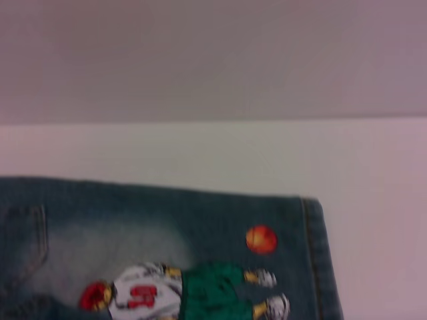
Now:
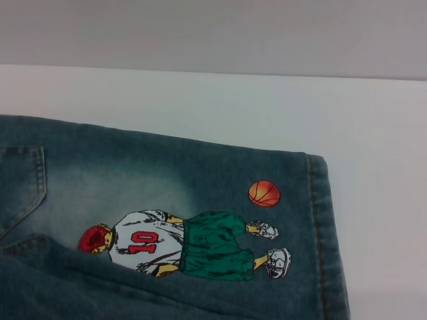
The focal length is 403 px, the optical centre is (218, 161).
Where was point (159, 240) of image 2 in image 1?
[158, 293]
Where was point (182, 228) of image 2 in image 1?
[180, 280]
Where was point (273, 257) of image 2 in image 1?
[273, 306]
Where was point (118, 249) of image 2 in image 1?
[117, 305]
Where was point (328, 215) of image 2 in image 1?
[325, 259]
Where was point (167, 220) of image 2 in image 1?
[165, 272]
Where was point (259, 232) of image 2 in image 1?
[257, 280]
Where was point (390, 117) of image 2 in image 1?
[382, 154]
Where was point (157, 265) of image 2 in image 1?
[157, 318]
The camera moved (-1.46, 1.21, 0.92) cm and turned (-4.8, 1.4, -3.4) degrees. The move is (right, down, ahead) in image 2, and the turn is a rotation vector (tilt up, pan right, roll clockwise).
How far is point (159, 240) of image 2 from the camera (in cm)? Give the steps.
In image 1: (158, 293)
Lens distortion: small
Corrected for the turn = (158, 293) rotated by (4.8, -1.4, 3.4) degrees = (143, 253)
Parallax in x = 143 - 159 = -16 px
Pixels from centre = 143 - 218 = -75 px
Depth = (focal length · move right - pixels from centre · move ahead) / parallax = (403 · (-1.46) - (-75) · 0.92) / (-16) = (-588.38 - (-69)) / (-16) = -519.38 / (-16) = 32.5 cm
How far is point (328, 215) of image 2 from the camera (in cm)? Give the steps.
In image 1: (325, 259)
Lens distortion: small
Corrected for the turn = (325, 259) rotated by (4.8, -1.4, 3.4) degrees = (308, 229)
Parallax in x = 308 - 328 = -20 px
Pixels from centre = 308 - 218 = 90 px
Depth = (focal length · move right - pixels from centre · move ahead) / parallax = (403 · (-1.46) - 90 · 0.92) / (-20) = (-588.38 - 82.8) / (-20) = -671.18 / (-20) = 33.6 cm
